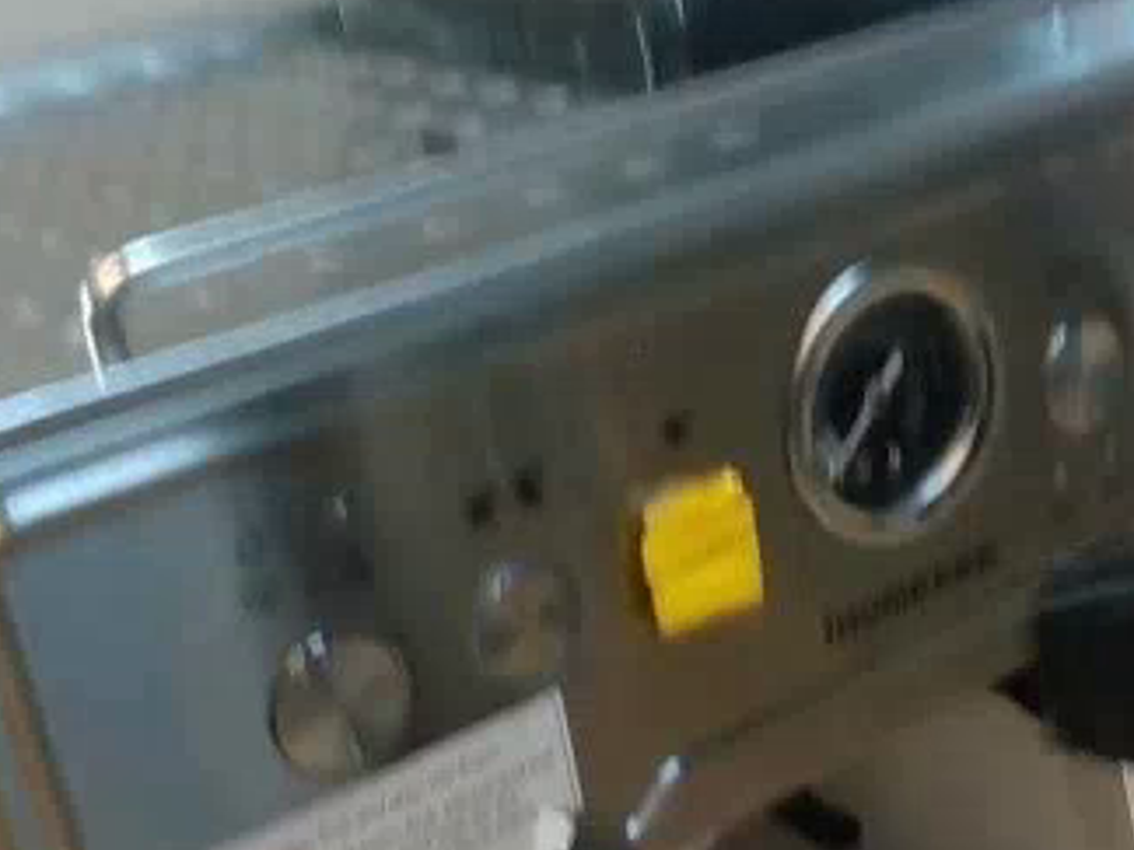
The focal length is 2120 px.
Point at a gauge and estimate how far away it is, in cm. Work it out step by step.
Location: (897, 348)
Opposite edges: (884, 541), (900, 269)
Apparent span = √((900 − 884)² + (541 − 269)²) = 272 px
Actual span ≈ 4.5 cm
Distance from the camera = focal length × actual span ÷ apparent span = 2120 × 4.5 ÷ 272 = 35.1 cm
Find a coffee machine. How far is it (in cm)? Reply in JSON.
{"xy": [362, 487], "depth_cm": 27.9}
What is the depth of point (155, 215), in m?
0.340
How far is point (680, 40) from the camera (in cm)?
37.0
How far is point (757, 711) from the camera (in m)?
0.339
